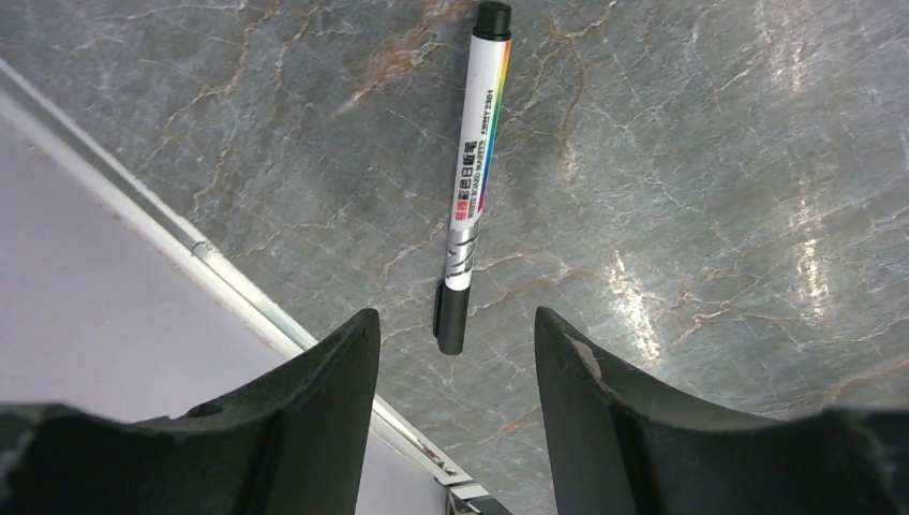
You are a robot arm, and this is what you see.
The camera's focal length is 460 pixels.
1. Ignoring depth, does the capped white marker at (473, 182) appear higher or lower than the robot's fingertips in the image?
Higher
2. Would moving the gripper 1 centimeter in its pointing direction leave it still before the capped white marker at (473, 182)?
Yes
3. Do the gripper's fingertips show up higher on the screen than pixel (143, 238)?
No
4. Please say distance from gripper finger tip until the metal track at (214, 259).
11.2 centimeters
